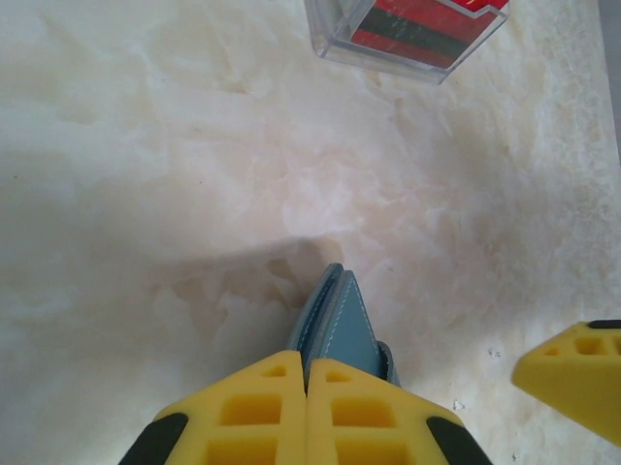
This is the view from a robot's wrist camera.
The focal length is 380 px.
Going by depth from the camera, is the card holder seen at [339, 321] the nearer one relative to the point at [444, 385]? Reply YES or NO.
YES
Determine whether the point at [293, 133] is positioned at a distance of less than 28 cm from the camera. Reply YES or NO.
YES
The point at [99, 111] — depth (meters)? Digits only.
0.112
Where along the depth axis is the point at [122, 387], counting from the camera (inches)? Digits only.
4.2
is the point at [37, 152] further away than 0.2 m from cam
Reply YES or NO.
NO
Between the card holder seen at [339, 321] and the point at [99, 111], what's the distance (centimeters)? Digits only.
9.5
